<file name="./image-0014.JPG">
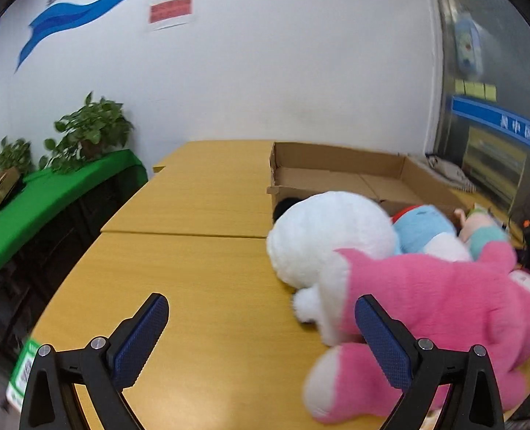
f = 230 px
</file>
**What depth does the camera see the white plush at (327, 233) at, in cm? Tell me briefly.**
Around 21.2 centimetres.

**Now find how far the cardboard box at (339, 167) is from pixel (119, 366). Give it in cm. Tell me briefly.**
It's about 72.3 centimetres.

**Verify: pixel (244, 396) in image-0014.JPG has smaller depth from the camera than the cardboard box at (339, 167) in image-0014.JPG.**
yes

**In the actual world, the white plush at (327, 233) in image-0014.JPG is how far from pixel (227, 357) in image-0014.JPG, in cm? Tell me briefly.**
Straight line: 16.8 centimetres.

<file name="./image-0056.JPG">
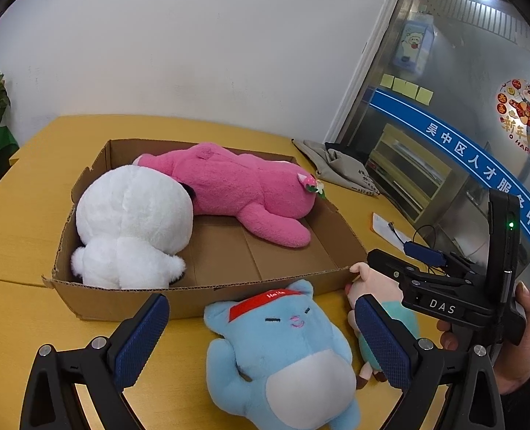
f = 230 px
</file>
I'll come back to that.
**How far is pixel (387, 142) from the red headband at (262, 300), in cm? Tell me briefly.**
The distance is about 100.1 centimetres.

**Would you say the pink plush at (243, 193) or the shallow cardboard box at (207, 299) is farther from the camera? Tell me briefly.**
the pink plush

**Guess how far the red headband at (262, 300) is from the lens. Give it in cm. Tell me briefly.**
I'd say 21.8 centimetres.

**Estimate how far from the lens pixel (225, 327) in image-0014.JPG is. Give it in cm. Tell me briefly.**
Maybe 23.8 centimetres.

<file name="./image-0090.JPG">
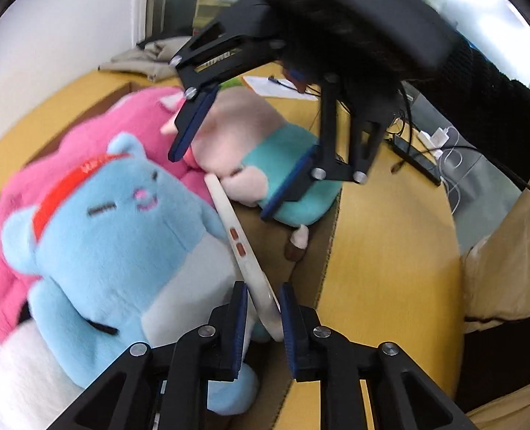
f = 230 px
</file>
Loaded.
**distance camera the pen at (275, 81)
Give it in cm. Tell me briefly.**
Close to 50.2 centimetres.

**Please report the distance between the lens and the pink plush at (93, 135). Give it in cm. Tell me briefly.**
Estimated at 16.7 centimetres.

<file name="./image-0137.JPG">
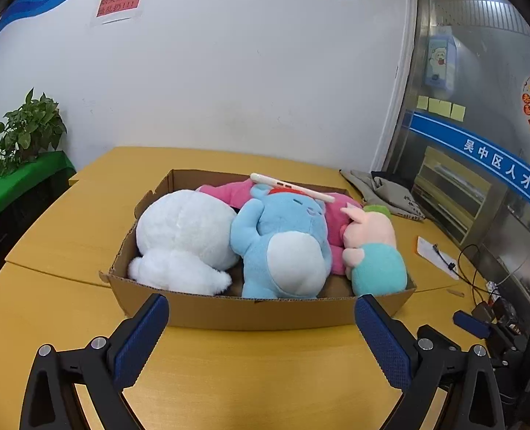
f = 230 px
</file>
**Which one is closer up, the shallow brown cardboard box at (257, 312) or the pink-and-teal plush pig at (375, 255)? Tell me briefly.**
That's the shallow brown cardboard box.

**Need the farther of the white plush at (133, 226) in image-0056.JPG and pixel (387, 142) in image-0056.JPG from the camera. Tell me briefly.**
pixel (387, 142) in image-0056.JPG

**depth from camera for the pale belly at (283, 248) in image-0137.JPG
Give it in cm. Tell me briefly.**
The camera is 25.7 centimetres from the pale belly at (283, 248) in image-0137.JPG.

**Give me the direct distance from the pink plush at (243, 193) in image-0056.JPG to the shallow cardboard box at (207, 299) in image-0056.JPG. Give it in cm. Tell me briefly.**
It's about 19.9 centimetres.

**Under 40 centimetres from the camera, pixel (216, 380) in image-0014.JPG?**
yes

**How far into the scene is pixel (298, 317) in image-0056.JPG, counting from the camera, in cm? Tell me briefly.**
Roughly 19.8 centimetres.

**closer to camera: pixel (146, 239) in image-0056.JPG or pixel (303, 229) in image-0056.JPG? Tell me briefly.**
Pixel (146, 239) in image-0056.JPG is closer.

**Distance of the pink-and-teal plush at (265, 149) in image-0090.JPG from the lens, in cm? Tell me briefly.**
Depth: 18.8 centimetres.

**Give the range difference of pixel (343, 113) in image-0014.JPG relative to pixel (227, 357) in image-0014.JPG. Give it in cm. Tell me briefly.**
Roughly 79.7 centimetres farther from the camera.

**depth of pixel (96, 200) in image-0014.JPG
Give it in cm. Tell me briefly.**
It's roughly 93.4 centimetres from the lens.

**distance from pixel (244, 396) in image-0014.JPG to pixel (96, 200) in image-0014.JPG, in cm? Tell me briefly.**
It comes to 118.5 centimetres.

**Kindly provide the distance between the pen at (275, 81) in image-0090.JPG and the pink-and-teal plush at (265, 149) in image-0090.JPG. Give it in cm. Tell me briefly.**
Around 42.5 centimetres.

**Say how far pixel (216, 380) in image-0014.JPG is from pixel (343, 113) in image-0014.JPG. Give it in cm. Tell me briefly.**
My estimate is 115.7 centimetres.

